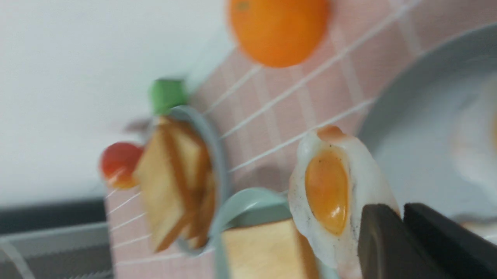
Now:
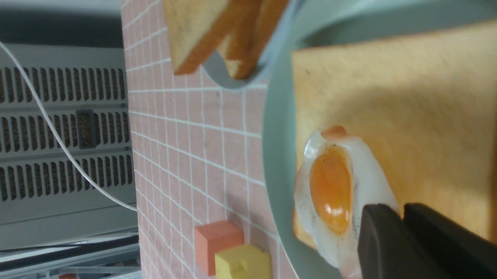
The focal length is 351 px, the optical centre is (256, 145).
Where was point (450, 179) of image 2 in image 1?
out of view
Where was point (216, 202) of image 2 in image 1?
out of view
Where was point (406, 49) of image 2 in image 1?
[265, 230]
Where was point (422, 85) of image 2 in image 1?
[274, 247]
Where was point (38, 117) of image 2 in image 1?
out of view
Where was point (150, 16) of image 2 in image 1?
[132, 203]
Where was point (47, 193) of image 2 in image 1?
out of view
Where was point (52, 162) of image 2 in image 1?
out of view
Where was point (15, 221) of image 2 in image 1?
out of view
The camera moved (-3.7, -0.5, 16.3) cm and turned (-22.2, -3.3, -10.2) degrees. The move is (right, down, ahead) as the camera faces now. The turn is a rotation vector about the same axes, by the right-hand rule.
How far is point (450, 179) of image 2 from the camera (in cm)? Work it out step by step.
Match in image 1: out of view, so can't triangulate
Depth by eye ≈ 13.2 cm
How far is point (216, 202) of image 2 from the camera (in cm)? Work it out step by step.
Match in image 1: out of view, so can't triangulate
Depth by eye ≈ 38.3 cm
